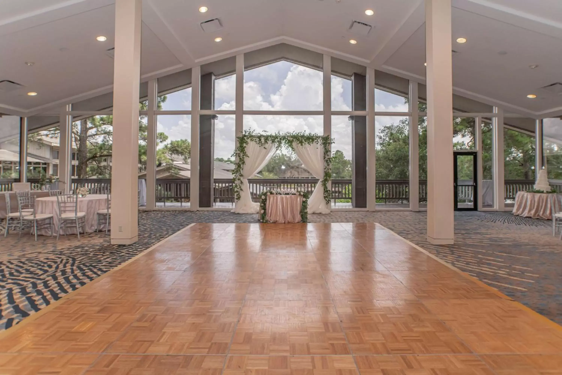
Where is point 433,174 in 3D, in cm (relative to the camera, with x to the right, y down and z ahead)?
(238, -20, 520)

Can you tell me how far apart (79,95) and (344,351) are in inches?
406

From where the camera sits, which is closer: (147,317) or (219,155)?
(147,317)

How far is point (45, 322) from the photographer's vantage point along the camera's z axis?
93.7 inches

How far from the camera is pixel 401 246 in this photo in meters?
5.05

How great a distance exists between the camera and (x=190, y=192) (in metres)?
9.95

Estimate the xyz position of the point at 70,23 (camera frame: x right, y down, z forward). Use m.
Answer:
(-3.78, -2.96, 5.98)

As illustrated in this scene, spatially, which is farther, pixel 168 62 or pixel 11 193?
pixel 168 62

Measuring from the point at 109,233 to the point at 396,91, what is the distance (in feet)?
28.3

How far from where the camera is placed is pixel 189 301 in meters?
2.76

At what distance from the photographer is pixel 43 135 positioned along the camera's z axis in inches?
397

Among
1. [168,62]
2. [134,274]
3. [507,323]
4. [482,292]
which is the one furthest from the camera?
[168,62]

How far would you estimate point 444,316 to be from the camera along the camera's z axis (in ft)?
8.19

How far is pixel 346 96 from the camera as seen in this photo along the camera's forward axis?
33.1ft

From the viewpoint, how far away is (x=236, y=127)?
9.93 meters

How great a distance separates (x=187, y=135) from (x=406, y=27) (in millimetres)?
6462

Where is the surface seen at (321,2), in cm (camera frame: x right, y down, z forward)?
(87, -399, 718)

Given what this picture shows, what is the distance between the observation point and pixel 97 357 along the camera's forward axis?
6.34 ft

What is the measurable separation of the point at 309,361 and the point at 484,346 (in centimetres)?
111

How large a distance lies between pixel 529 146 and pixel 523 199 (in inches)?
94.9

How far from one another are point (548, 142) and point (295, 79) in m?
7.69

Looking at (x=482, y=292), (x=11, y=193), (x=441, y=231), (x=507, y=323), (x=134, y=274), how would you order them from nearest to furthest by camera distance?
(x=507, y=323), (x=482, y=292), (x=134, y=274), (x=441, y=231), (x=11, y=193)
